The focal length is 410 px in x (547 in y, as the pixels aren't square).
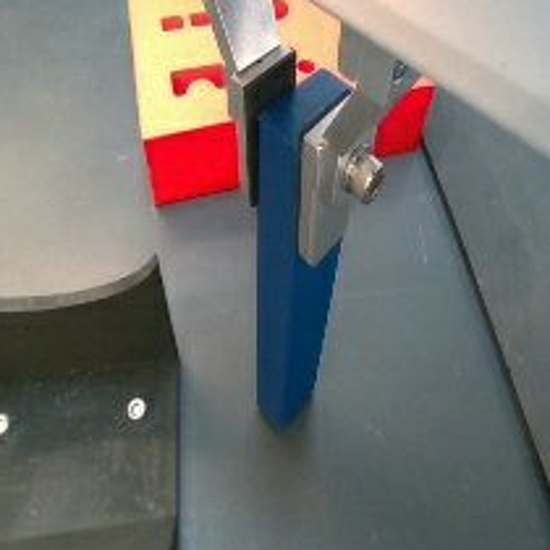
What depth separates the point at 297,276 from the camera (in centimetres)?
16.4

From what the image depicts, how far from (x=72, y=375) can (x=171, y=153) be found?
13.2cm

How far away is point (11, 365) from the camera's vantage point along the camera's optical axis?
0.232m

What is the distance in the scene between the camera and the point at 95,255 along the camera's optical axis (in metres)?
0.295

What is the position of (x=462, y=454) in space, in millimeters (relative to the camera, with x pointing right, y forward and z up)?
(110, 238, -79)

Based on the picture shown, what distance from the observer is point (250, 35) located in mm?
127

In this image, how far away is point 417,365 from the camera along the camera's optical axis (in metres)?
0.264

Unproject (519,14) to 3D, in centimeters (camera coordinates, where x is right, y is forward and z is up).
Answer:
(3.7, 6.1, 2.9)

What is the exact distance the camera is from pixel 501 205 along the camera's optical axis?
0.290 meters

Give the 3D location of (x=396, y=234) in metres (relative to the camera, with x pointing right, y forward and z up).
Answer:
(0.094, 0.316, 0.023)

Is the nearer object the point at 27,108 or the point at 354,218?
the point at 354,218

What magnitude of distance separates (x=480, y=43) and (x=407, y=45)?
0.013 meters

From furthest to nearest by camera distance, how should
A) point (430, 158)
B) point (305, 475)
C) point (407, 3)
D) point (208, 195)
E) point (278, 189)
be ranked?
1. point (430, 158)
2. point (208, 195)
3. point (305, 475)
4. point (278, 189)
5. point (407, 3)

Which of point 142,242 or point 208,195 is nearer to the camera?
point 142,242

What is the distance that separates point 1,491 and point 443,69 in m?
0.250

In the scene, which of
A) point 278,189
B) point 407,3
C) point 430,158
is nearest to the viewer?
point 407,3

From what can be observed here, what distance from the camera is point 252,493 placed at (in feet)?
0.733

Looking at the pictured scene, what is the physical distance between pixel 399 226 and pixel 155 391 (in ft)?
0.665

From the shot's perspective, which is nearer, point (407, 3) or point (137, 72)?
point (407, 3)

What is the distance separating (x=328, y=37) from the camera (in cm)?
35.0

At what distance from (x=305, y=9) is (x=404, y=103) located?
0.117 metres

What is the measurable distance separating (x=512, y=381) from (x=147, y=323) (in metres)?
0.227

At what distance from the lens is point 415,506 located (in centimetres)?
22.3
